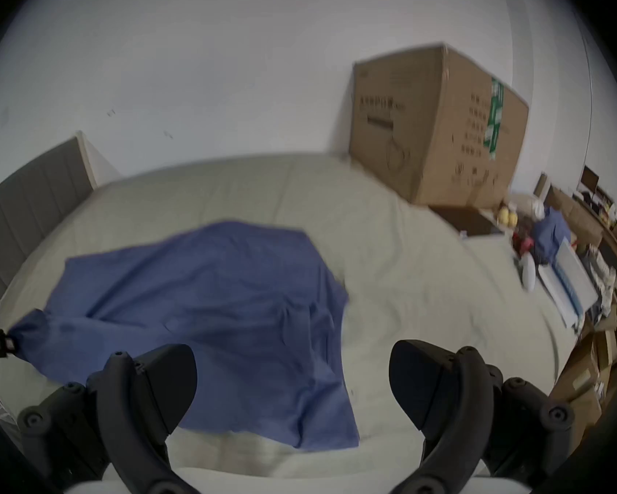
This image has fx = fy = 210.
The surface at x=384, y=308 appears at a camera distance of 28.2 centimeters.
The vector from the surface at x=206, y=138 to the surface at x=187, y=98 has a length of 22.3 centimeters.
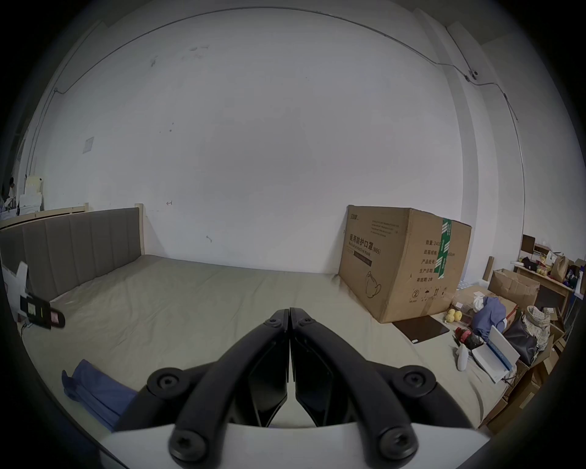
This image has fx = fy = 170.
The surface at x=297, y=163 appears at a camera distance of 104.6 centimeters.
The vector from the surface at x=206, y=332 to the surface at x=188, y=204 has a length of 86.4 centimeters.
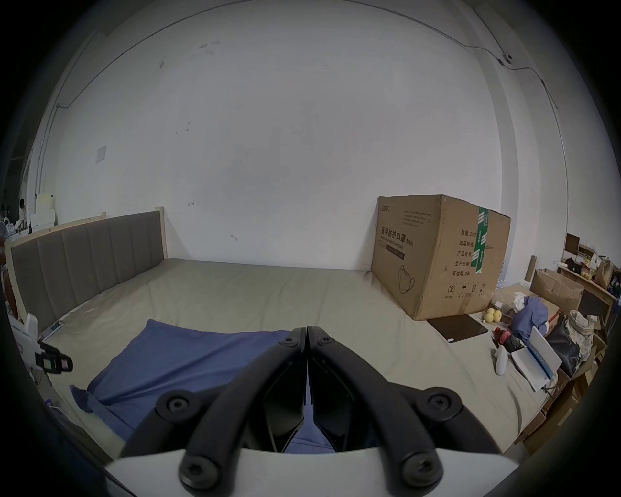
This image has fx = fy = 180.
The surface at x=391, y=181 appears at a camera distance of 106.5 centimeters.
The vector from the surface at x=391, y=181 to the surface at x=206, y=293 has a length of 121.8 centimeters.
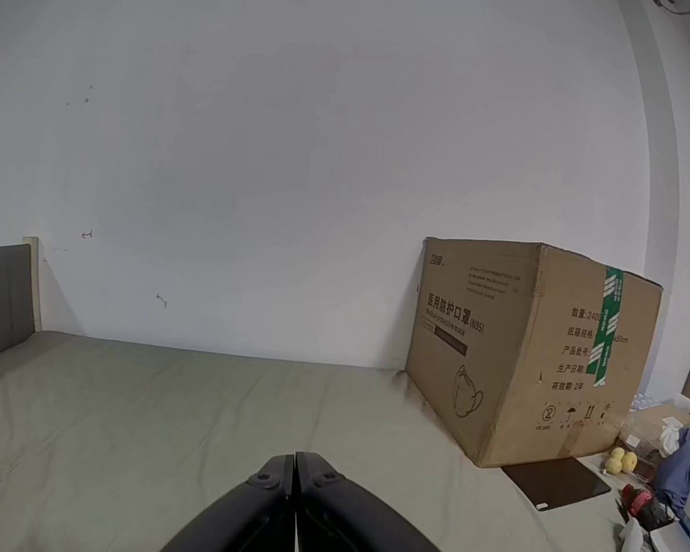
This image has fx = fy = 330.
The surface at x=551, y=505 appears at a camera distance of 47.0 centimeters.
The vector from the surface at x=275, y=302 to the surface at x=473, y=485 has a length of 81.5 centimeters.
